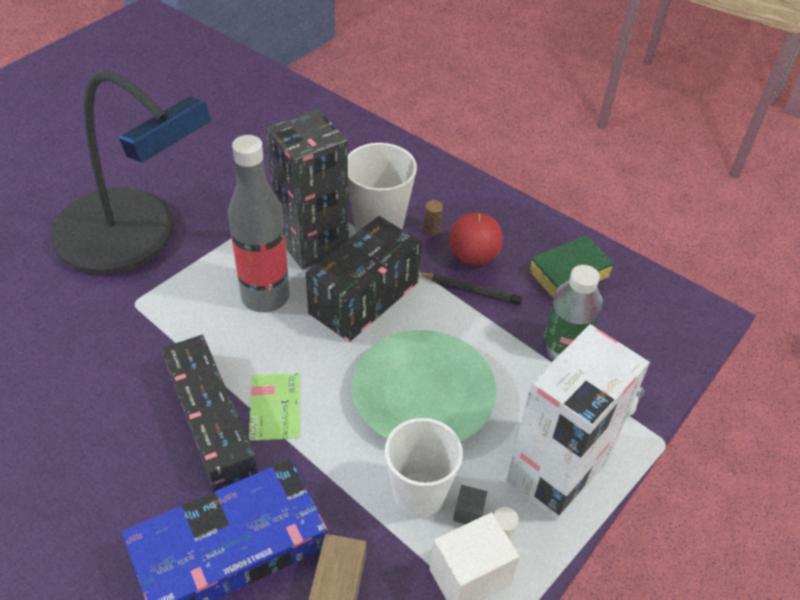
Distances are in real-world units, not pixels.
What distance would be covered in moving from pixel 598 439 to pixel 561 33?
86.78 inches

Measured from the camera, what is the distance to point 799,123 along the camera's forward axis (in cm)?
248.8

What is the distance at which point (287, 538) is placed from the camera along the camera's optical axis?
0.814 metres

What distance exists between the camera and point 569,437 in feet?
2.557

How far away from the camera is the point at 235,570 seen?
79.2 centimetres

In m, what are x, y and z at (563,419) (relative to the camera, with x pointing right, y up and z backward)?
(0.145, -0.106, -0.770)

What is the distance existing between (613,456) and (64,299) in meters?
0.664

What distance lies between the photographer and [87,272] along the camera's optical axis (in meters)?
1.069

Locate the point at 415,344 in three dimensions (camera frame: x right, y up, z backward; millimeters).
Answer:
(18, -51, -1004)

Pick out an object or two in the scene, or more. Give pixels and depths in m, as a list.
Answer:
- box (227, 537): 0.812 m

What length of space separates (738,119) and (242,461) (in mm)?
2088

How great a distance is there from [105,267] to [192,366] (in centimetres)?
21.4

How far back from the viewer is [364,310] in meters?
1.004

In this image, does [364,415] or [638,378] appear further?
[364,415]

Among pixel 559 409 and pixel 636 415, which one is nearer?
pixel 559 409

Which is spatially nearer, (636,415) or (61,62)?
(636,415)

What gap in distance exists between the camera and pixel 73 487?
2.894 ft

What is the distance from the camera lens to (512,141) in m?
2.386
